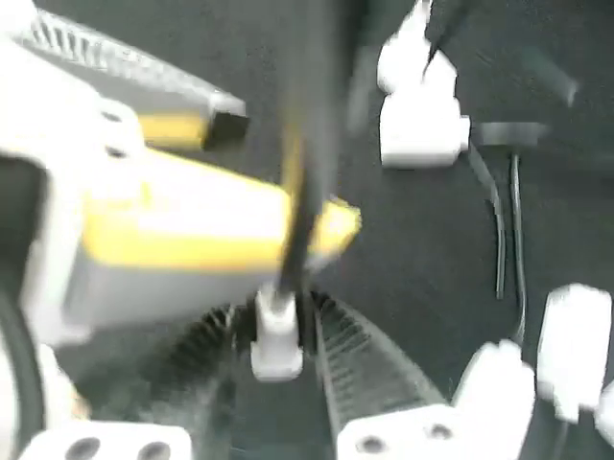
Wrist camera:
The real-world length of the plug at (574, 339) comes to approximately 8 centimeters.
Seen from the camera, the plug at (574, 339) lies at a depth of 23 centimeters.
